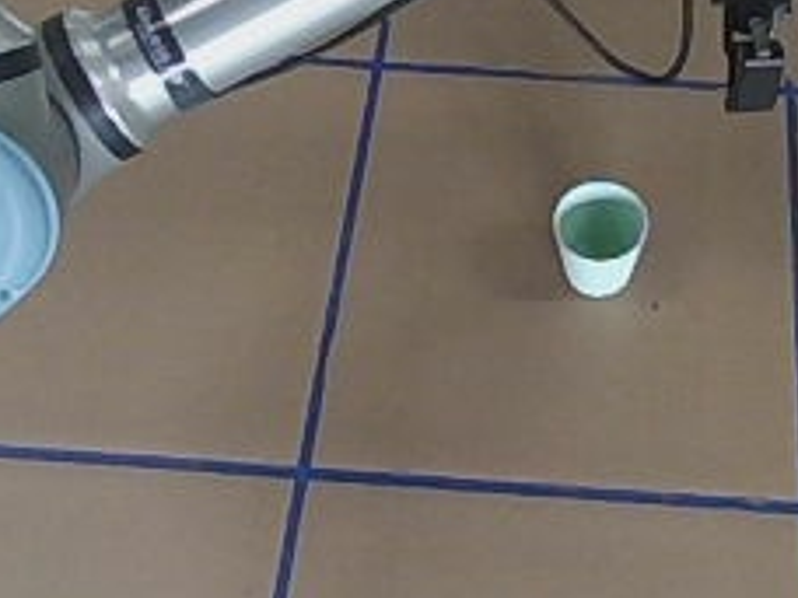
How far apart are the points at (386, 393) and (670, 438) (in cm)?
23.4
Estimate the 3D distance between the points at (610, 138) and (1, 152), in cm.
69.6
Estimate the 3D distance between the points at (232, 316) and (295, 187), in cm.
13.7
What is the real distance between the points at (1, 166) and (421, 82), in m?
0.675
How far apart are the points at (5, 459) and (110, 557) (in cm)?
12.6
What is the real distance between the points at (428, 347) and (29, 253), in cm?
52.2
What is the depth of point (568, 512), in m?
1.005
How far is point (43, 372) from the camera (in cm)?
106.9
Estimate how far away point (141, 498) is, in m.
1.009
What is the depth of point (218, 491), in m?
1.014
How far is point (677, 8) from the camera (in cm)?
129.4
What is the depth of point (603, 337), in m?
1.089
